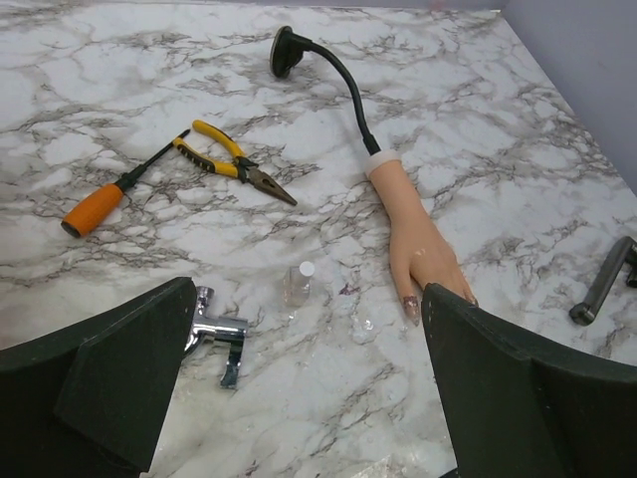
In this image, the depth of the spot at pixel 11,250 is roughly 37.2 cm.
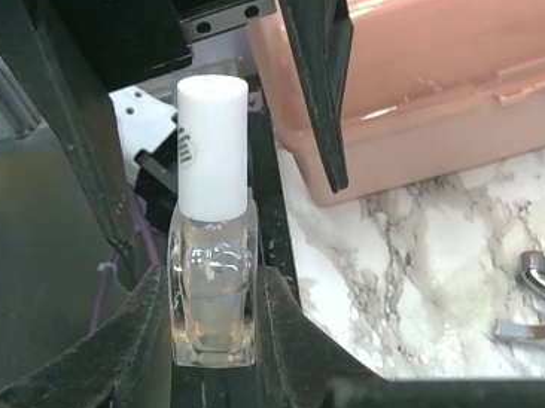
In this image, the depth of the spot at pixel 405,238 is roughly 54.4 cm.
